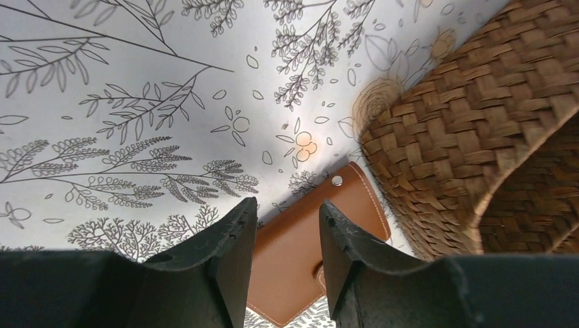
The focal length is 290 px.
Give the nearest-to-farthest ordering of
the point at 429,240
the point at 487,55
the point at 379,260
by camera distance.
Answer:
the point at 379,260 → the point at 487,55 → the point at 429,240

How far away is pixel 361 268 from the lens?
64mm

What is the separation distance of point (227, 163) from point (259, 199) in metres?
0.03

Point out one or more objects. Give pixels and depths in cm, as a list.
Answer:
- four-compartment basket (444, 137): 14.2 cm
- card holder (293, 239): 17.0 cm

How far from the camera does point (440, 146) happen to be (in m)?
0.14

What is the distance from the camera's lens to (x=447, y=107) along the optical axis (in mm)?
151

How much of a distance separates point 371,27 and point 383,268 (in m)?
0.13

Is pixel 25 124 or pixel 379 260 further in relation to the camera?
pixel 25 124

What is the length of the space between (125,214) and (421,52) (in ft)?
0.59

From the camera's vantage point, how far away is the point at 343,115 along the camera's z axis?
0.17 meters

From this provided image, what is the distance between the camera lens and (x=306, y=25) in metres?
0.14

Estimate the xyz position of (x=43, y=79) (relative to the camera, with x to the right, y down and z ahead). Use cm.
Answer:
(-8.8, -3.1, 10.3)

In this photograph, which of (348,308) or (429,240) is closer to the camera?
(348,308)

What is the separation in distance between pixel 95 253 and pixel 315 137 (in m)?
0.14

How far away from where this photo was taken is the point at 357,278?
0.07 metres

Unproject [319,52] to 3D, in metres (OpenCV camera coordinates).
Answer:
(0.014, -0.056, 0.143)

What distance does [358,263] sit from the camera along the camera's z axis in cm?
6.9

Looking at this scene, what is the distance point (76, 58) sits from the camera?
104 mm
